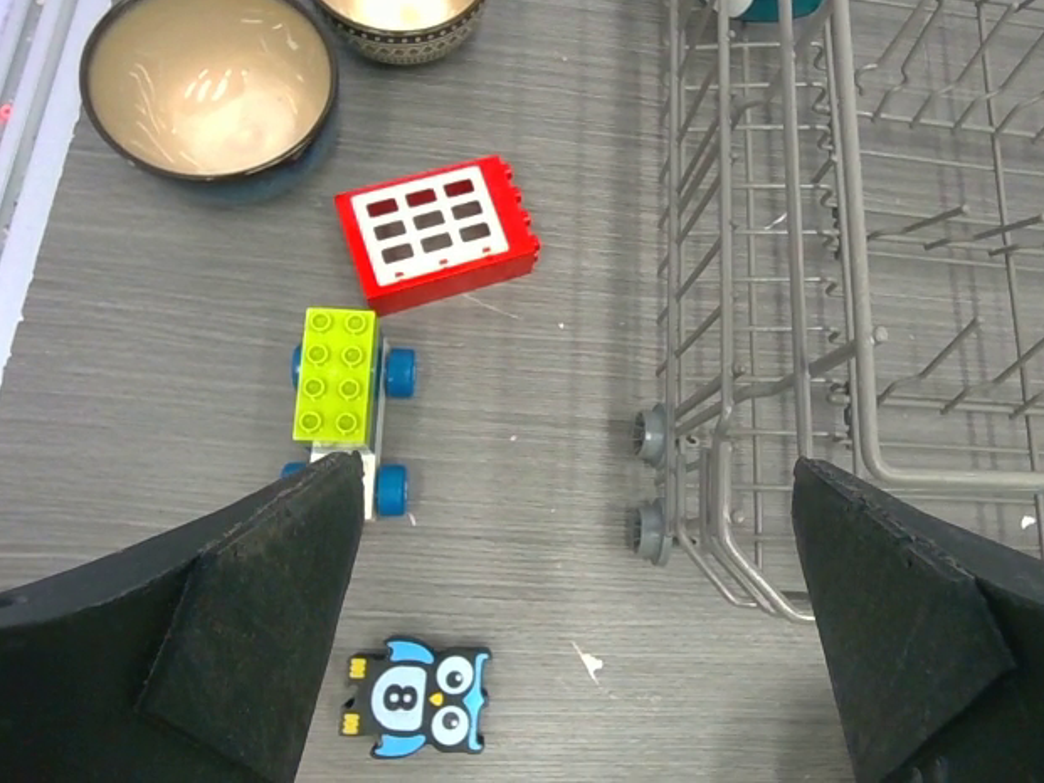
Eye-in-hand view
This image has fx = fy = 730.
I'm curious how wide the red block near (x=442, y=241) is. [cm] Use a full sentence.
A grasp on the red block near (x=442, y=241) requires a jaw opening of about 6.8 cm.
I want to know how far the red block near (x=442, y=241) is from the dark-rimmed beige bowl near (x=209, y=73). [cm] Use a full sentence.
The 3D distance between the red block near (x=442, y=241) and the dark-rimmed beige bowl near (x=209, y=73) comes to 16.0 cm.
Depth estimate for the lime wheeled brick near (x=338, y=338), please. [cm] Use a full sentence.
From where the picture was taken, the lime wheeled brick near (x=338, y=338) is about 34.1 cm away.
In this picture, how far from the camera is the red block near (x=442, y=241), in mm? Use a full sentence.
From where the picture was taken, the red block near (x=442, y=241) is about 396 mm away.
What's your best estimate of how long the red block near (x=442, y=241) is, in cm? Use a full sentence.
Tip to tip, the red block near (x=442, y=241) measures about 9.6 cm.
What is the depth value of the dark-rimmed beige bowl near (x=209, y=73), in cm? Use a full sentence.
The estimated depth of the dark-rimmed beige bowl near (x=209, y=73) from the camera is 39.6 cm.
